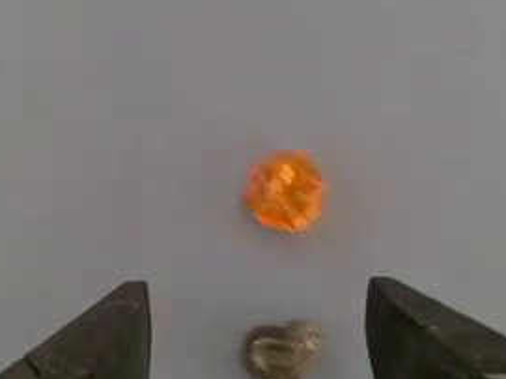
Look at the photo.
Input: How about the orange bead, does it exceed 0.4 in across? Yes or no?
Output: yes
Input: Depth reading at the orange bead (inches)?
Output: about 7.1 in
